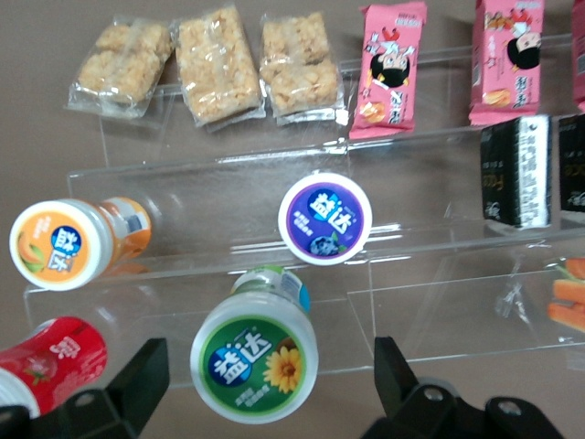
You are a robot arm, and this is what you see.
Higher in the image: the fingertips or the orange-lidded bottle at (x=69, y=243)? the orange-lidded bottle at (x=69, y=243)
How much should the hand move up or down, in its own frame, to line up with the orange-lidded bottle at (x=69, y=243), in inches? up by 1.3
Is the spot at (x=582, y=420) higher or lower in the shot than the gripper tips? lower
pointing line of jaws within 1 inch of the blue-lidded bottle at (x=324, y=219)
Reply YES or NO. NO
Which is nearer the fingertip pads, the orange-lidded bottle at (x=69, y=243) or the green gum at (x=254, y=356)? green gum
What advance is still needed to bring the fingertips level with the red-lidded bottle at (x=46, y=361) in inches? 1.2
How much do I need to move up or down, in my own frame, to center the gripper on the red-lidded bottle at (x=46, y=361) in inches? down by 1.1
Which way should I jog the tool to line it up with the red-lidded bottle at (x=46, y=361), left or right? left
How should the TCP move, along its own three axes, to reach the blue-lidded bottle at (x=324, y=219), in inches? right by 1.0, up by 1.8, forward by 2.2
